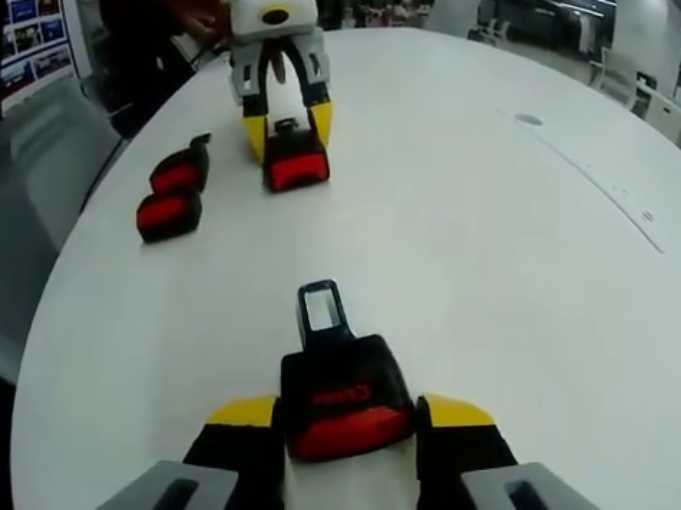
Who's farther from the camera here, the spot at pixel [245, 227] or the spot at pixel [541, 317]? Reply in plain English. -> Farther: the spot at pixel [245, 227]
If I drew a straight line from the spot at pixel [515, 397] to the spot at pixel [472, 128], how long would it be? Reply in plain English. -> Straight line: 32.6 centimetres.
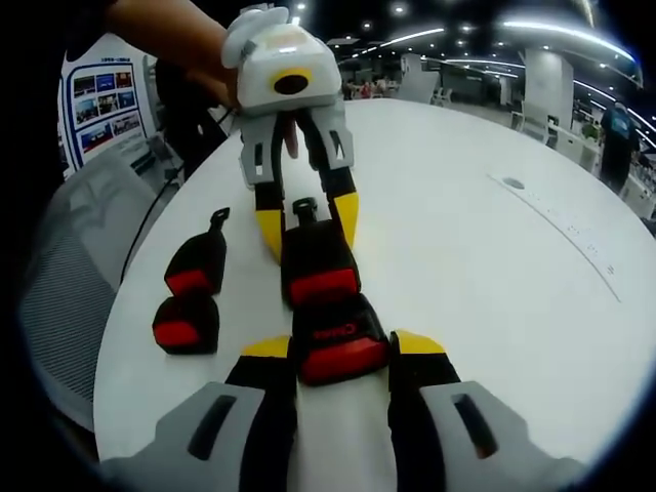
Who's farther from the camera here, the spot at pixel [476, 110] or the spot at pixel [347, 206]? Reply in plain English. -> Farther: the spot at pixel [476, 110]
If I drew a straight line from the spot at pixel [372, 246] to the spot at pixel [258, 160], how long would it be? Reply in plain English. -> Straight line: 12.0 centimetres.
